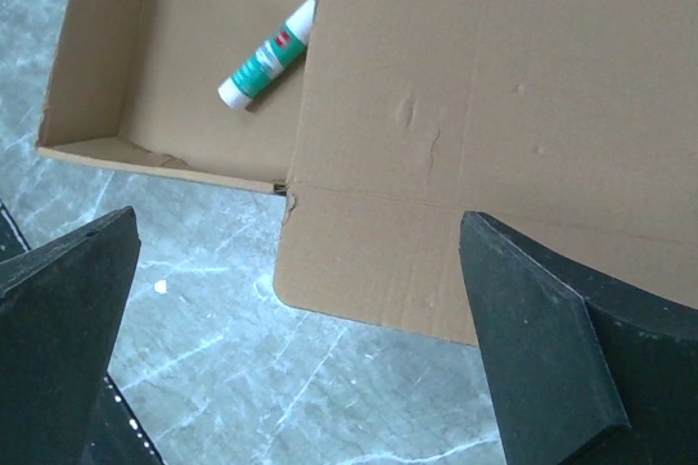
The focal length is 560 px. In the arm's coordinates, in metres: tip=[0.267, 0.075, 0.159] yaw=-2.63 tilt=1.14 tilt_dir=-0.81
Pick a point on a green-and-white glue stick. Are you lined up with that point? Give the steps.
Green-and-white glue stick: pixel (280, 49)
Going straight down, the gripper lands at: (411, 242)
Offset right in the image: about -0.090 m
Offset up in the image: about 0.117 m
Image right, in the arm's axes = (cos(yaw), sin(yaw)) = (cos(-2.63), sin(-2.63)) = (-0.872, -0.490)
Image up, in the arm's axes = (-sin(yaw), cos(yaw)) = (0.490, -0.872)
Move = offset right * image right + offset up * image up = -0.090 * (-0.872, -0.490) + 0.117 * (0.490, -0.872) = (0.136, -0.058) m
Goal = tip + move = (0.267, 0.075) + (0.136, -0.058) = (0.403, 0.017) m
Length of the move = sqrt(0.136^2 + (-0.058)^2) = 0.148 m
Lined up (within 0.02 m)? 0.148 >= 0.02, so no
